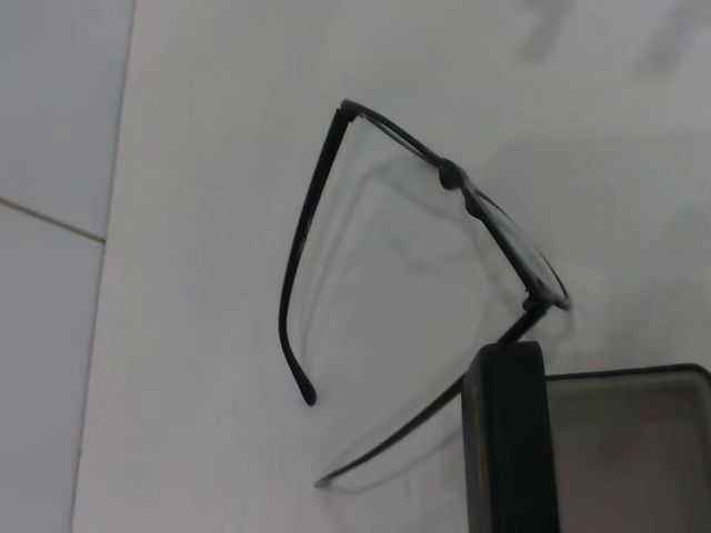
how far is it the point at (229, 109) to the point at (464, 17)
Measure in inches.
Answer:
6.5
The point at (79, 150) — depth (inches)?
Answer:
18.1
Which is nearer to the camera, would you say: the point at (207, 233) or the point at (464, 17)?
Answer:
point at (464, 17)
